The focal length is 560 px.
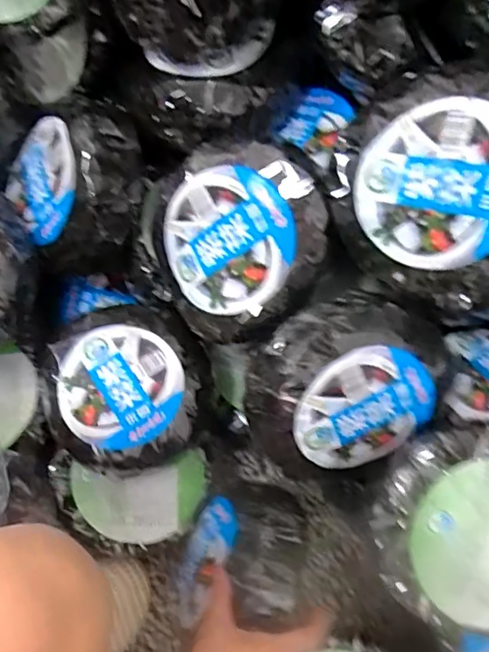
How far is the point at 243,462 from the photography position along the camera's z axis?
0.72 metres

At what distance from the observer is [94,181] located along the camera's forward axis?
57.8cm

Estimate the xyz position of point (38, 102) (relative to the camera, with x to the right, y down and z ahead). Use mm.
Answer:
(-241, -252, 661)

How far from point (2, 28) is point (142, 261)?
0.26 metres

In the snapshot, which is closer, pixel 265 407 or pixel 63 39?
pixel 265 407

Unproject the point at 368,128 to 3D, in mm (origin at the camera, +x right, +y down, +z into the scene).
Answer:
(106, -168, 528)

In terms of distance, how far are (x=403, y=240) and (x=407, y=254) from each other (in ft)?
0.04

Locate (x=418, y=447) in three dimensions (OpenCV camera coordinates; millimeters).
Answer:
(164, 120, 536)

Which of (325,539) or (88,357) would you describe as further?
(325,539)

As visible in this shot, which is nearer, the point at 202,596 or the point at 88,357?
the point at 202,596

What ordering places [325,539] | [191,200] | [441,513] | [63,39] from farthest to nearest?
[325,539] > [63,39] > [191,200] > [441,513]

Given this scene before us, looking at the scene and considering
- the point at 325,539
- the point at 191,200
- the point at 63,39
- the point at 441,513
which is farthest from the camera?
the point at 325,539

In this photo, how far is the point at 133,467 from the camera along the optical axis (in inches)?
22.31

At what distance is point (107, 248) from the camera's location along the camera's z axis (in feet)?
2.00

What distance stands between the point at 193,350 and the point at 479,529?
1.071 feet

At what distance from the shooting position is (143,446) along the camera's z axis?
55.6cm

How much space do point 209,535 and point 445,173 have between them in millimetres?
389

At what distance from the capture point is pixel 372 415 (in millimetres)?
516

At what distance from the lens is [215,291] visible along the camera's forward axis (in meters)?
0.54

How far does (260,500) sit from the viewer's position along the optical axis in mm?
533

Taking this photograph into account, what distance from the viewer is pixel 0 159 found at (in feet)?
2.10

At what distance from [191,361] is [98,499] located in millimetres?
191

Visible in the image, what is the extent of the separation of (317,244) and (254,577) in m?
0.30
